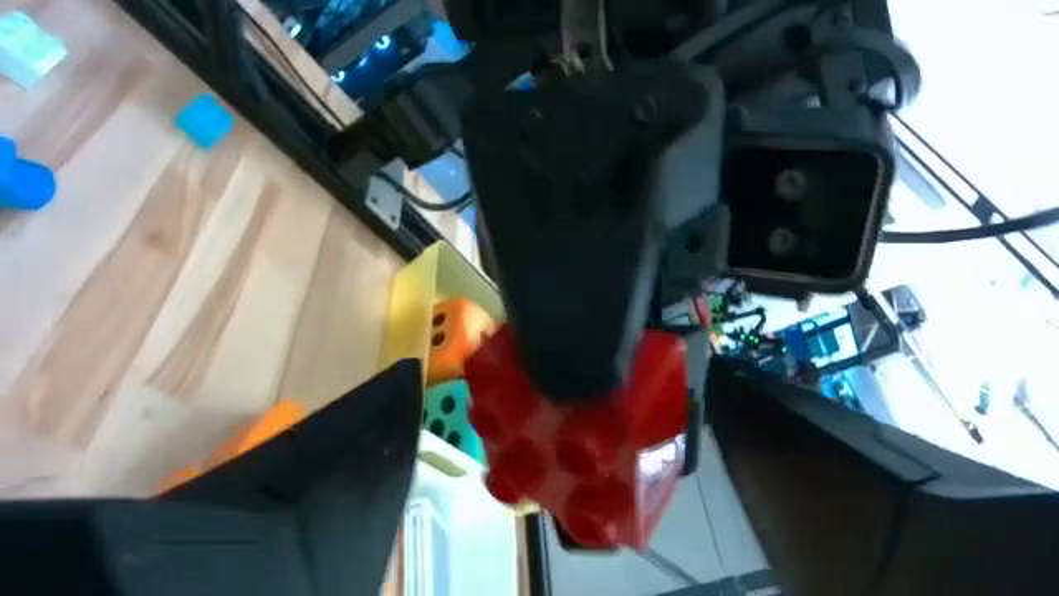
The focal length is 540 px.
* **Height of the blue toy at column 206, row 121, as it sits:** 0.8 in
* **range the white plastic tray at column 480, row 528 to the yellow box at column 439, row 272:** 10.5 in
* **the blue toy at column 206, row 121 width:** 1.5 in
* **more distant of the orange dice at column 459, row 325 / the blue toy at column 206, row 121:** the orange dice
